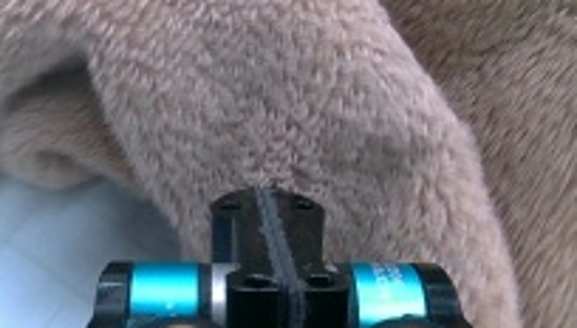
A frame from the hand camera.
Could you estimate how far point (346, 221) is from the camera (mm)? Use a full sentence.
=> Point (346, 221) has a depth from the camera of 127 mm.
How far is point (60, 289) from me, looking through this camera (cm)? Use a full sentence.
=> The estimated depth of point (60, 289) from the camera is 14.4 cm.
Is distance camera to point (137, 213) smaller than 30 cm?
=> yes
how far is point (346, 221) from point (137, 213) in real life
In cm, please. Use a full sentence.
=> Point (137, 213) and point (346, 221) sit about 6.0 cm from each other.
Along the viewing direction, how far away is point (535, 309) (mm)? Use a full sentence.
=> The distance between the lens and point (535, 309) is 160 mm.
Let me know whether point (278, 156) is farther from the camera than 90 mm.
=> yes
